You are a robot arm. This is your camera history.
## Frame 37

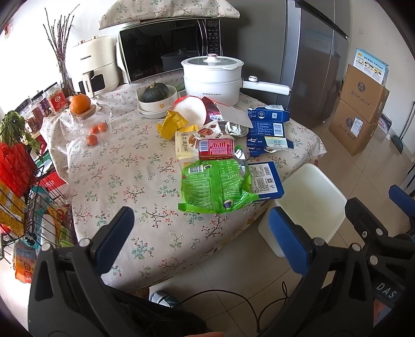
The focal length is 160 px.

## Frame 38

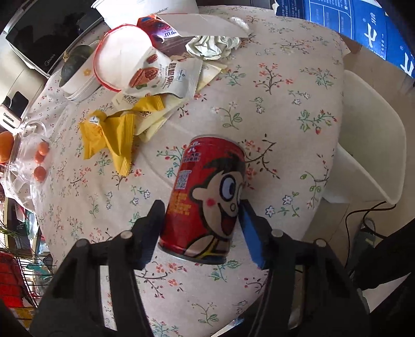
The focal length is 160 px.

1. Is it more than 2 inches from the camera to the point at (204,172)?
Yep.
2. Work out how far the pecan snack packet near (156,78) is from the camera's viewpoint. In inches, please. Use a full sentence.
From the look of it, the pecan snack packet near (156,78) is 7.4 inches from the camera.
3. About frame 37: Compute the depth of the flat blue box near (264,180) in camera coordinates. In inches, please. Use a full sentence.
From the lens, the flat blue box near (264,180) is about 12.7 inches away.
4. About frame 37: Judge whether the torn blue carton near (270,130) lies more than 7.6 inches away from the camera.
Yep.
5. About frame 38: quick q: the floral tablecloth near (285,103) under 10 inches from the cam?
Yep.
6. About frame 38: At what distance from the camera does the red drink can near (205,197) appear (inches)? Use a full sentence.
The z-distance from the camera to the red drink can near (205,197) is 3.9 inches.
